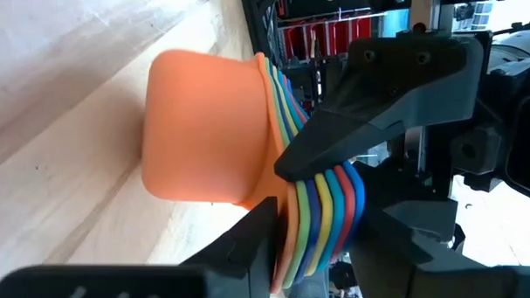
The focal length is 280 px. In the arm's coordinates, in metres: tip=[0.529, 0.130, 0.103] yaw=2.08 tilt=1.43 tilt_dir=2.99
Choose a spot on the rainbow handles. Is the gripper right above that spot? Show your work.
Rainbow handles: pixel (319, 206)
Spot straight below the gripper: (89, 224)
Gap right in the picture ≈ -0.019 m (measured parallel to the ground, though from here the point appears right of the landing spot)
Gap up in the picture ≈ -0.008 m (measured parallel to the ground, though from here the point appears above the landing spot)
Picture right, in the arm's axes = (cos(yaw), sin(yaw)) = (cos(2.08), sin(2.08)) = (-0.487, 0.873)
Picture up, in the arm's axes = (-sin(yaw), cos(yaw)) = (-0.873, -0.487)
Move = gap right * picture right + gap up * picture up = -0.019 * (-0.487, 0.873) + (-0.008) * (-0.873, -0.487) = (0.016, -0.013) m
New position = tip + move = (0.529, 0.130) + (0.016, -0.013) = (0.545, 0.117) m
Distance to move = sqrt(0.016^2 + (-0.013)^2) = 0.021 m
Lined up (within 0.02 m)? 0.021 >= 0.02, so no
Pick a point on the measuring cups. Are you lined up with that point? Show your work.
Measuring cups: pixel (205, 131)
Spot straight below the gripper: (89, 224)
Gap right in the picture ≈ -0.016 m (measured parallel to the ground, though from here the point appears right of the landing spot)
Gap up in the picture ≈ 0.032 m
Picture right, in the arm's axes = (cos(yaw), sin(yaw)) = (cos(2.08), sin(2.08)) = (-0.487, 0.873)
Picture up, in the arm's axes = (-sin(yaw), cos(yaw)) = (-0.873, -0.487)
Move = gap right * picture right + gap up * picture up = -0.016 * (-0.487, 0.873) + 0.032 * (-0.873, -0.487) = (-0.020, -0.030) m
New position = tip + move = (0.529, 0.130) + (-0.020, -0.030) = (0.509, 0.100) m
Distance to move = sqrt((-0.020)^2 + (-0.030)^2) = 0.036 m
Lined up (within 0.02 m)? 0.036 >= 0.02, so no
